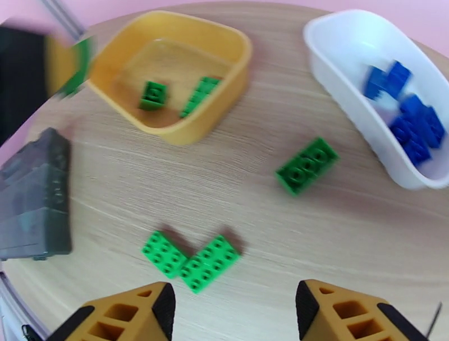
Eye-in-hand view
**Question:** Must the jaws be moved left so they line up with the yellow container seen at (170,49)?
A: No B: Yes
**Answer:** B

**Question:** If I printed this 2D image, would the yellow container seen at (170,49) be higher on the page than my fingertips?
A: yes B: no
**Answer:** A

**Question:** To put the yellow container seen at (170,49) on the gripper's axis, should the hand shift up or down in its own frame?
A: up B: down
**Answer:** A

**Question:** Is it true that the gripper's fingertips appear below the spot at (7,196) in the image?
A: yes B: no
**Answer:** A

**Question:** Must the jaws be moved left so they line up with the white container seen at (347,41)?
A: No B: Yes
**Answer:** A

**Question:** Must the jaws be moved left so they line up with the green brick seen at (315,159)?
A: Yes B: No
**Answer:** B

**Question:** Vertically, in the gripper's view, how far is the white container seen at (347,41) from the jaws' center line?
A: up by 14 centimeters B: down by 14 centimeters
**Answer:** A

